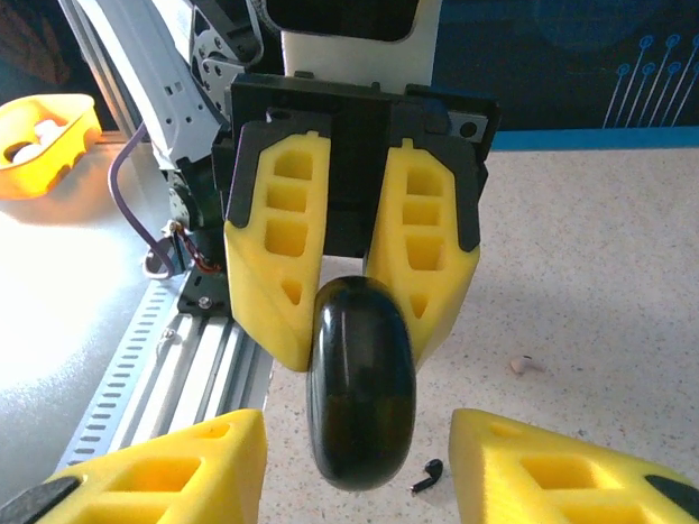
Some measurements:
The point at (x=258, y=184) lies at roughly 4.6 in from the camera.
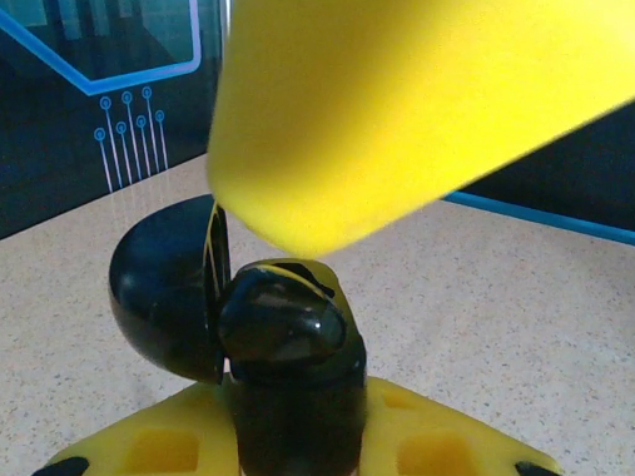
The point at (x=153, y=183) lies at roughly 28.4 in from the camera.
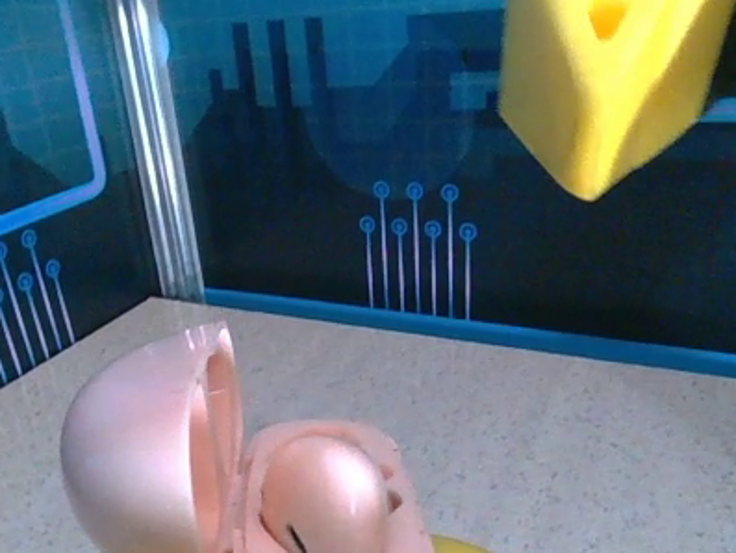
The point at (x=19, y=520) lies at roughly 19.3 in from the camera.
